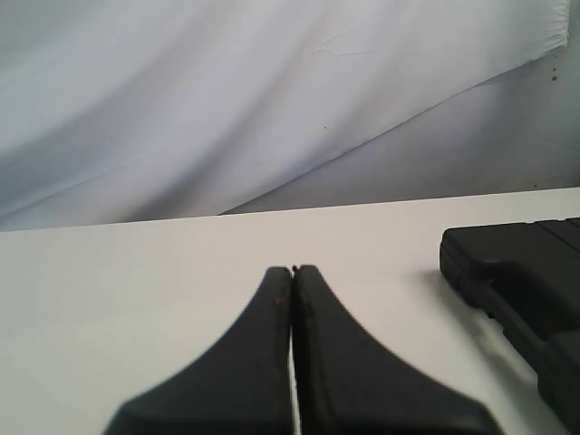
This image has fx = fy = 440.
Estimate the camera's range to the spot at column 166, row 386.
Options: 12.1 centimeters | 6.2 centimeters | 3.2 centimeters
6.2 centimeters
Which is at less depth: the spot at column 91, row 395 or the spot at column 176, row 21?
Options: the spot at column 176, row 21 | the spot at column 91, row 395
the spot at column 91, row 395
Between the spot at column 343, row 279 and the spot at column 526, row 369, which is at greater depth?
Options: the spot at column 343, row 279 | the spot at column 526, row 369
the spot at column 343, row 279
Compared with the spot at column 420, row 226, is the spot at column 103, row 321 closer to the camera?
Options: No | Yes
Yes
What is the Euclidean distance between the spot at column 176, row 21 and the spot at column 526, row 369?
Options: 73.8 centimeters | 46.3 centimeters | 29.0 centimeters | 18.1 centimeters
73.8 centimeters
